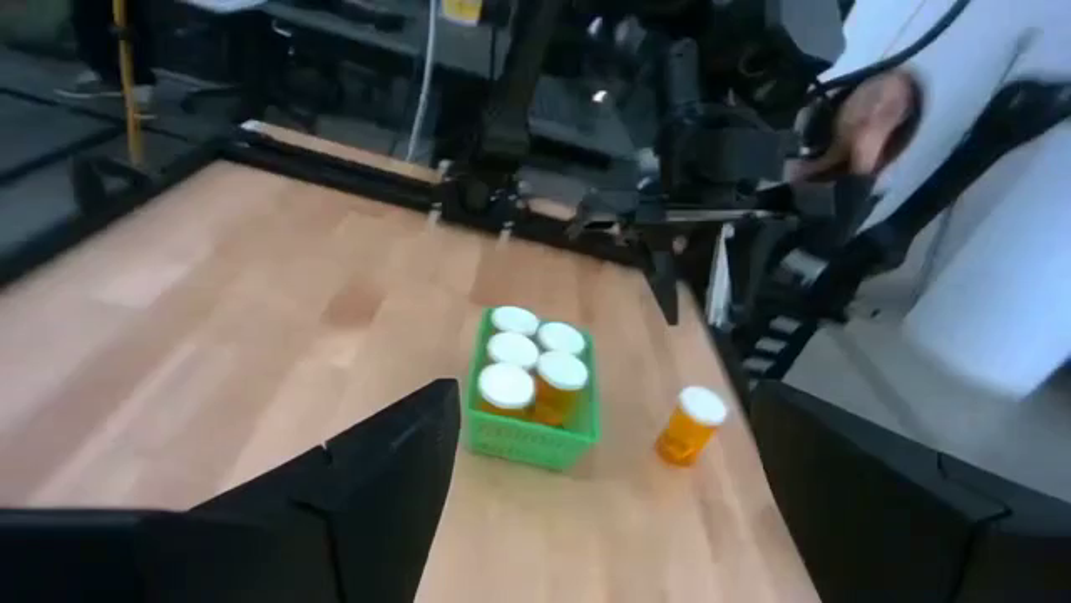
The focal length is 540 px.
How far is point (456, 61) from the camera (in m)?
1.097
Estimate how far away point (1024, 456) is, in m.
2.382
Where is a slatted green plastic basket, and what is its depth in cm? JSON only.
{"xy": [519, 441], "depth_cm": 45.2}
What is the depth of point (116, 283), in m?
0.498
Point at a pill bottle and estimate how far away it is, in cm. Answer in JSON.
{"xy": [563, 376], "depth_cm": 46.8}
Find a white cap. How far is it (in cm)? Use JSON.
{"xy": [705, 407], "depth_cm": 49.6}
